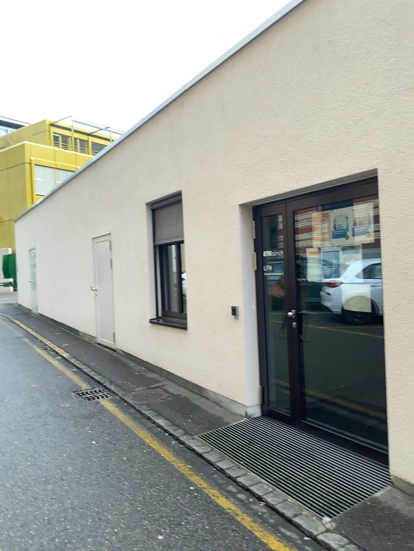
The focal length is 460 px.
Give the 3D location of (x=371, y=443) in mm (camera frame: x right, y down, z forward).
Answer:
(1263, 1335, 3520)

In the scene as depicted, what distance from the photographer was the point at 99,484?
334 cm

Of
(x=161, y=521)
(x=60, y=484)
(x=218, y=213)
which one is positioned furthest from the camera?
(x=218, y=213)

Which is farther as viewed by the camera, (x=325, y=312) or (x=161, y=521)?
(x=325, y=312)

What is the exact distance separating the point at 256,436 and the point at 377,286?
70.7 inches

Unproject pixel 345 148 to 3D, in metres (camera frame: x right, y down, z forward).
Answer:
(1.02, -0.89, 3.36)

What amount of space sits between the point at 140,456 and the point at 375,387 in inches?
77.8

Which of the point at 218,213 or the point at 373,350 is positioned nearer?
the point at 373,350

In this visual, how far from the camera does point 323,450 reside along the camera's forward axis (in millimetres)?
3691

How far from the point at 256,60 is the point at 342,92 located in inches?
46.1

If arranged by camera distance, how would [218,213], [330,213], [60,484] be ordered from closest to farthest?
[60,484], [330,213], [218,213]

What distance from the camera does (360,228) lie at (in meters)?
3.52

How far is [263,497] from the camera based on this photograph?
10.3 feet

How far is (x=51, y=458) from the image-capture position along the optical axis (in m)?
3.79

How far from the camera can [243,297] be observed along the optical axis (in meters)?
4.69

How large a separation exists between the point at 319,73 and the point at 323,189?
898 mm

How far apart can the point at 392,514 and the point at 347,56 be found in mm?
3114

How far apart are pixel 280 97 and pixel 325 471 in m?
3.05

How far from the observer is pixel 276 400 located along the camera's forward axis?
14.8ft

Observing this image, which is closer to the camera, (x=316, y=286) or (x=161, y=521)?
(x=161, y=521)

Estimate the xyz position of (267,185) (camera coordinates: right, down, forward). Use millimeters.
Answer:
(555, -765, 4156)

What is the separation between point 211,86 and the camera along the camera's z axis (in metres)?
4.89

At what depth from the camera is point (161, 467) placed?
364 centimetres
